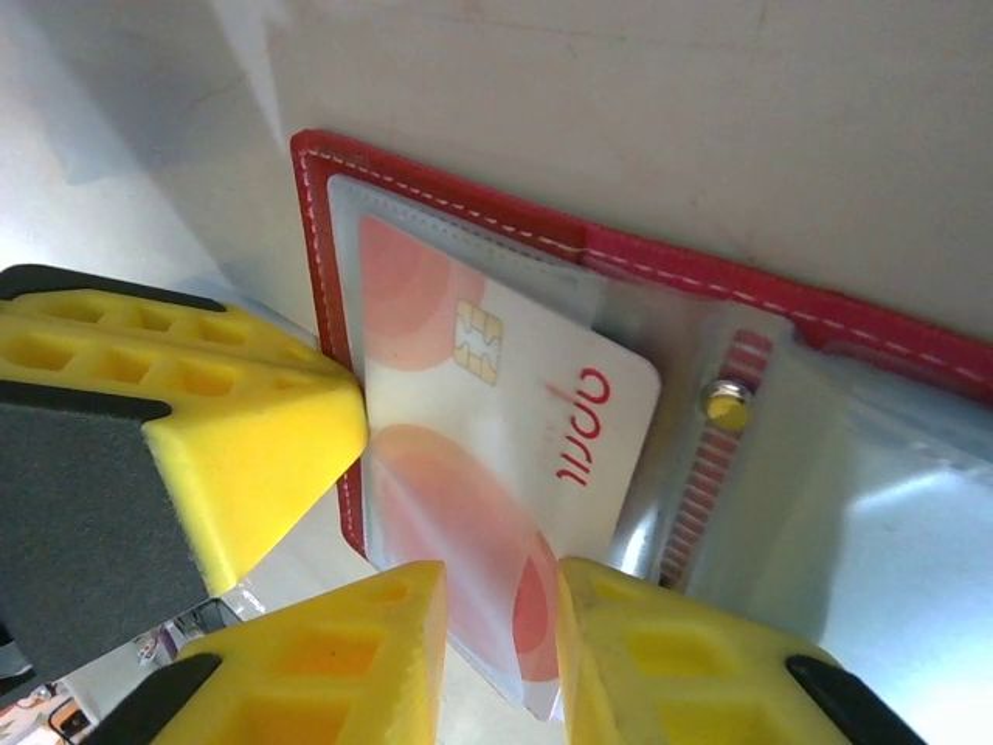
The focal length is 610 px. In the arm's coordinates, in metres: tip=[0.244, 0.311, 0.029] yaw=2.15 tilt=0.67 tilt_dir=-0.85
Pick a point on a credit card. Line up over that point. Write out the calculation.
Credit card: at (497, 450)
Spot straight below the gripper: (533, 557)
Gap right in the image ~ -0.007 m
Gap up in the image ~ 0.018 m
Image right, in the arm's axes = (cos(yaw), sin(yaw)) = (cos(2.15), sin(2.15)) = (-0.547, 0.837)
Image up, in the arm's axes = (-sin(yaw), cos(yaw)) = (-0.837, -0.547)
Move = gap right * image right + gap up * image up = -0.007 * (-0.547, 0.837) + 0.018 * (-0.837, -0.547) = (-0.011, -0.016) m
Goal = tip + move = (0.244, 0.311) + (-0.011, -0.016) = (0.233, 0.295) m
Distance to move = sqrt((-0.011)**2 + (-0.016)**2) = 0.019 m
Lined up to begin with (within 0.02 m)? 0.019 < 0.02, so yes
